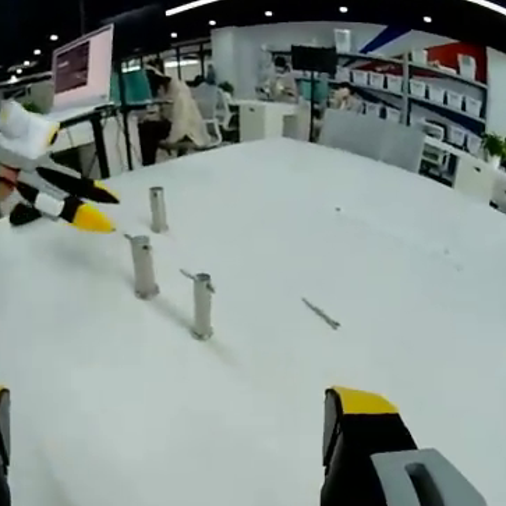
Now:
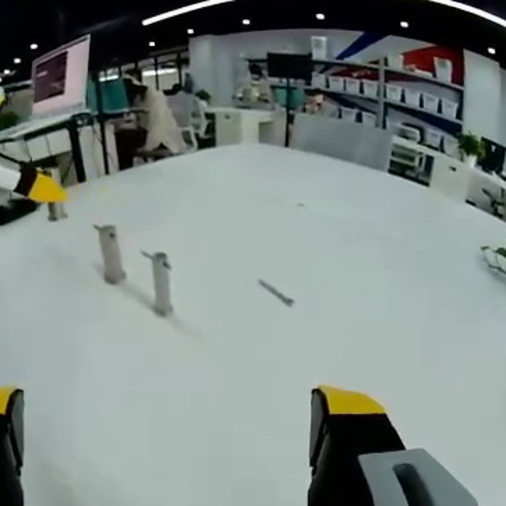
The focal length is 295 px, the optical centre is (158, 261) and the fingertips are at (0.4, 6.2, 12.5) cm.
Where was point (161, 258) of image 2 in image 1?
[204, 280]
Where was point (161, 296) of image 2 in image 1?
[201, 319]
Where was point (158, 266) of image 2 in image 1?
[200, 288]
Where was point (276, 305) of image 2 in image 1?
[323, 328]
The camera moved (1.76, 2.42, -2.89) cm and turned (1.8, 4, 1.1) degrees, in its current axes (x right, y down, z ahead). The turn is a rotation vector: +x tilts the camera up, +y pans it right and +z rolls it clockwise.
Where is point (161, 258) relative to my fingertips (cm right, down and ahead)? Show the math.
Same point in image 1: (204, 280)
Lens distortion: small
With the camera's turn undone = (204, 280) rotated by (-1.8, -4, -1.1) degrees = (184, 288)
Parallax in y = 288 - 258 = 30 px
Pixels from centre = 288 - 261 = 27 px
Depth = (focal length * move down - pixels from centre * move ahead) / parallax = (295 * 2.42 - 27 * (-2.89)) / 30 = (713.9 - (-78.03)) / 30 = 791.93 / 30 = 26.4 cm
Right of the camera = (x - centre x) * depth / focal length = (161 - 158) * 26.4 / 295 = 0.3 cm
Down from the camera = (y - centre y) * depth / focal length = (258 - 261) * 26.4 / 295 = -0.3 cm
Offset = (right, down, depth) - fingertips = (0.3, -0.3, 26.4) - (0.4, 6.2, 12.5) = (-0.1, -6.5, 13.9) cm
Between the fingers? no
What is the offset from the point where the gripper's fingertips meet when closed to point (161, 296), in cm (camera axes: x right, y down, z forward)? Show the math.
Same point in image 1: (201, 319)
Lens distortion: small
With the camera's turn undone = (201, 319) rotated by (-1.8, -4, -1.1) degrees = (182, 328)
Parallax in y = 328 - 296 = 32 px
Pixels from centre = 328 - 261 = 67 px
Depth = (focal length * move down - pixels from centre * move ahead) / parallax = (295 * 2.42 - 67 * (-2.89)) / 32 = (713.9 - (-193.63)) / 32 = 907.53 / 32 = 28.4 cm
Right of the camera = (x - centre x) * depth / focal length = (161 - 158) * 28.4 / 295 = 0.3 cm
Down from the camera = (y - centre y) * depth / focal length = (296 - 261) * 28.4 / 295 = 3.4 cm
Offset = (right, down, depth) - fingertips = (0.3, 3.4, 28.4) - (0.4, 6.2, 12.5) = (-0.1, -2.8, 15.9) cm
Between the fingers? no
